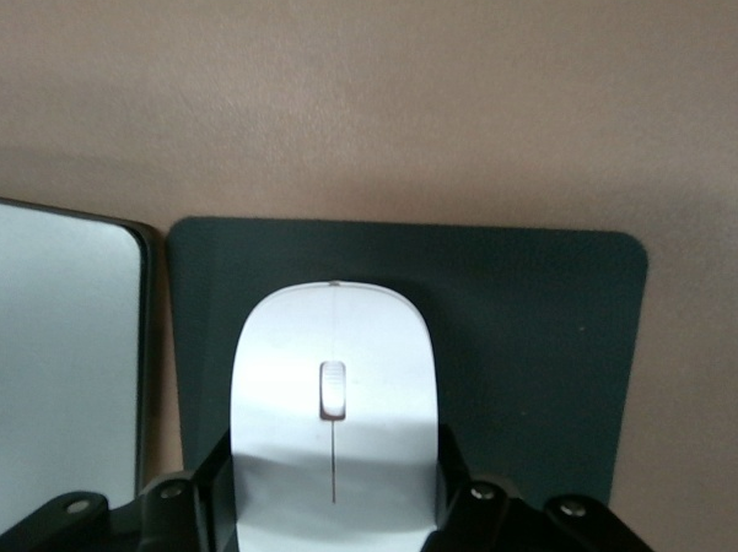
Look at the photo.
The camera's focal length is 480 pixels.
From the lens, the point at (646, 346) is about 6 inches away.
Of the point at (210, 521) and the point at (623, 465), the one in front from the camera's view is the point at (210, 521).
The camera sees the white mouse at (334, 426) at a depth of 5 inches.
In the comparison between the point at (283, 432) and the point at (227, 268), the closer to the camera is the point at (283, 432).
The nearer to the camera, of the point at (425, 371) and the point at (718, 344), is the point at (425, 371).
The Euclidean distance from the white mouse at (334, 426) to the point at (623, 465) measures 4 inches.
The actual distance between the point at (718, 344) and the point at (425, 371) is close to 4 inches.
